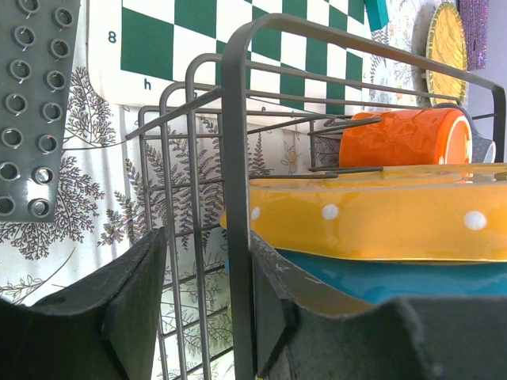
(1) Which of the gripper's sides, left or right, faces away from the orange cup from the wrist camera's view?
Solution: left
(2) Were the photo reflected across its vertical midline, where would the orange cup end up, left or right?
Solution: left
